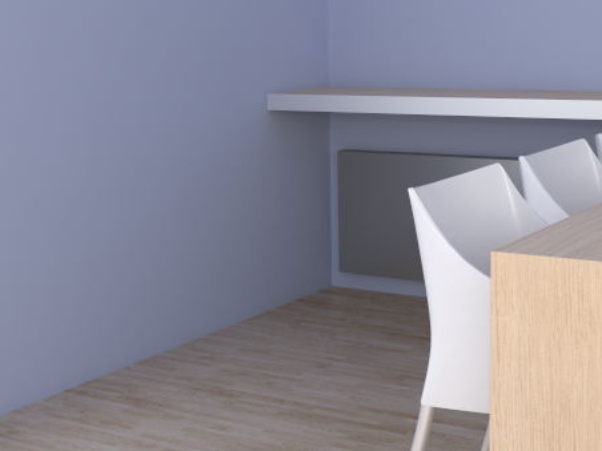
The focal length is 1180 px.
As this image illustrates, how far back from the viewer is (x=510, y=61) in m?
4.42

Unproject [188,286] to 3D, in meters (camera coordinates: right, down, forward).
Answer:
(-0.39, 0.21, 4.14)

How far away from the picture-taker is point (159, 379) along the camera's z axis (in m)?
3.74

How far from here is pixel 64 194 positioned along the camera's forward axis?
358 centimetres

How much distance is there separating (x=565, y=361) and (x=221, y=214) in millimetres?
2417

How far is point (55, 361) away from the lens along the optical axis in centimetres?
360

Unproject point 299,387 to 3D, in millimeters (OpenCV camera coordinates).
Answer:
(-6, 498, 3630)

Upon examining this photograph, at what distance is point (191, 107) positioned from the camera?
160 inches

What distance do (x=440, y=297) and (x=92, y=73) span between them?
5.73 ft

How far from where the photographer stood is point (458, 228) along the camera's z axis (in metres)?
2.55

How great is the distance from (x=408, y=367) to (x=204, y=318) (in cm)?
82

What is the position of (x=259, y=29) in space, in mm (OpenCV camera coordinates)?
(-156, -730, 4390)

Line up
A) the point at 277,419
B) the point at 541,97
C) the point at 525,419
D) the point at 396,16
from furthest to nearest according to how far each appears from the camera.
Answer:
the point at 396,16 → the point at 541,97 → the point at 277,419 → the point at 525,419

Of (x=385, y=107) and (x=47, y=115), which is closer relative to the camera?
(x=47, y=115)

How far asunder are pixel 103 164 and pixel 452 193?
4.95ft

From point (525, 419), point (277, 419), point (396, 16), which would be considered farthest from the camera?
point (396, 16)

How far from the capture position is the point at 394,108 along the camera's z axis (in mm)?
4193

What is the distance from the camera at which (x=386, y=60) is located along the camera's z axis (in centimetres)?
470

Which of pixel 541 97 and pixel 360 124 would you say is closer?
pixel 541 97

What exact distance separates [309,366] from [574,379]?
6.31 ft

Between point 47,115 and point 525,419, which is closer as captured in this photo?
point 525,419

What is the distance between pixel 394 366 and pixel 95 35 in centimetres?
142

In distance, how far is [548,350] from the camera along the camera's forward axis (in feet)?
6.58
